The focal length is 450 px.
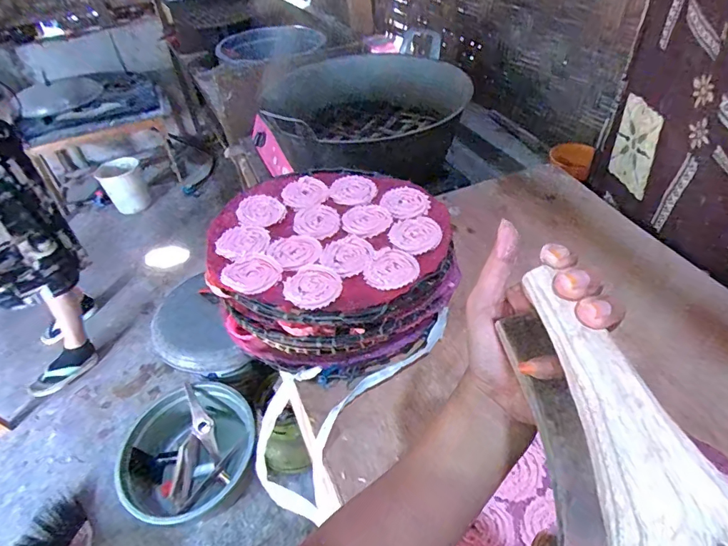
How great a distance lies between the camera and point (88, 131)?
237.0cm

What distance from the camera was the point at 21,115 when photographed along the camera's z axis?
1.955m

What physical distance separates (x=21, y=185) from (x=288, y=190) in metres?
1.133

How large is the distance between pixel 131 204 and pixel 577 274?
2691mm

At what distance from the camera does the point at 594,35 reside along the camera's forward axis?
95.0 cm

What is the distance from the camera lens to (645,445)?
0.192 meters

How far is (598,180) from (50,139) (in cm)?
251.9

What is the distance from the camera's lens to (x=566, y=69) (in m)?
1.052

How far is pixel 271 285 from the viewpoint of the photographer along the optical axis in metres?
0.577

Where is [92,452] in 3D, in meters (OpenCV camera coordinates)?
(-0.901, 0.597, 1.496)

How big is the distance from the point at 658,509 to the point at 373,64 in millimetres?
1102

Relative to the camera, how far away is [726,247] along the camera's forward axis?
26.90 inches

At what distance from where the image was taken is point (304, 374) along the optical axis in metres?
0.597

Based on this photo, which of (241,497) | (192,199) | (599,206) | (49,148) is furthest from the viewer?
(192,199)

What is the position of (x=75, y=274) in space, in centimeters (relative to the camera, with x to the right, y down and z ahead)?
(-104.6, 0.6, 163.4)

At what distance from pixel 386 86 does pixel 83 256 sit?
4.269ft

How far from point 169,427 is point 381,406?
1167mm

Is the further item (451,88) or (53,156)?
(53,156)

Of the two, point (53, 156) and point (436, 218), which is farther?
point (53, 156)

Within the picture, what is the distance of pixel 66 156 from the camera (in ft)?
8.019

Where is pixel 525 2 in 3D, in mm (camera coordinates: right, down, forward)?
(397, -664, 1105)

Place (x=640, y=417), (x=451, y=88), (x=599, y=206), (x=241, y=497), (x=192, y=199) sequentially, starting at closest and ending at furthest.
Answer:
(x=640, y=417), (x=599, y=206), (x=451, y=88), (x=241, y=497), (x=192, y=199)
